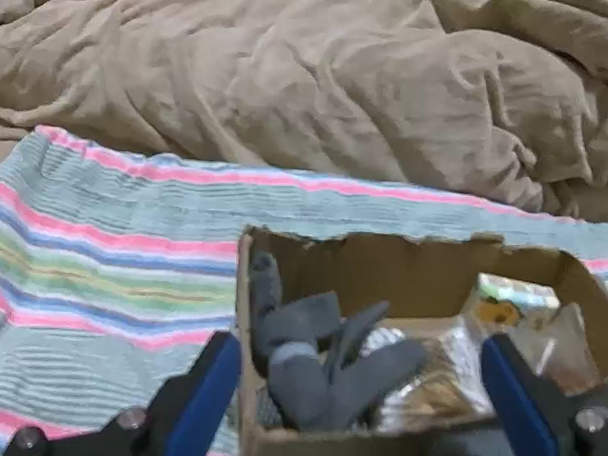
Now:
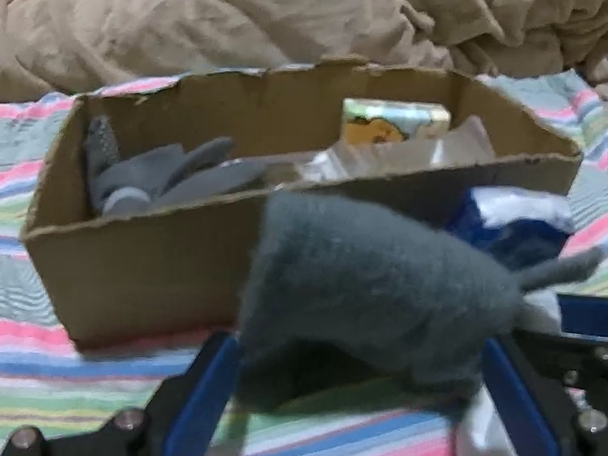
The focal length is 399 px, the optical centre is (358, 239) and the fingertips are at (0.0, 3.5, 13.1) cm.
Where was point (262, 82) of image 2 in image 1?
[418, 249]
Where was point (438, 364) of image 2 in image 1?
out of view
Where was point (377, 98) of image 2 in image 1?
[505, 276]
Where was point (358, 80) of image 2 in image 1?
[492, 255]
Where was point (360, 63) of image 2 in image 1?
[498, 240]
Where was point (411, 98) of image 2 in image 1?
[529, 279]
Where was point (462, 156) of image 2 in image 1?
[567, 358]
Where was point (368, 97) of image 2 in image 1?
[498, 274]
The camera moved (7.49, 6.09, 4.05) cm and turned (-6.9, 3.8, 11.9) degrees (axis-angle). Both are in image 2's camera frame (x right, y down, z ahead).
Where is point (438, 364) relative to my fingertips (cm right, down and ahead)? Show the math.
In image 1: out of view, so can't triangulate
Estimated depth ≈ 13.0 cm
Right of the camera ≈ 2.8 cm
Down from the camera ≈ 4.3 cm
From the fingertips = (right, down, depth) - fingertips = (2.8, 4.3, 13.0) - (0.0, 3.5, 13.1) = (2.8, 0.8, -0.1) cm
Would closing now pinch that exact spot? maybe
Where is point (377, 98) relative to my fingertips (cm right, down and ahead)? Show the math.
In image 1: (505, 276)
Lens distortion: small
Corrected for the turn = (505, 276) rotated by (6.9, -3.8, -11.9) degrees = (475, 200)
Parallax in y = 200 - 98 = 102 px
Pixels from centre = 200 - 239 = -39 px
Depth = (focal length · move down - pixels from centre · move ahead) / parallax = (399 · 6.09 - (-39) · 4.05) / 102 = (2429.91 - (-157.95)) / 102 = 2587.86 / 102 = 25.4 cm
Right of the camera ≈ 1.3 cm
Down from the camera ≈ -9.4 cm
From the fingertips = (right, down, depth) - fingertips = (1.3, -9.4, 25.4) - (0.0, 3.5, 13.1) = (1.3, -12.9, 12.3) cm
Would closing now pinch that exact spot? no
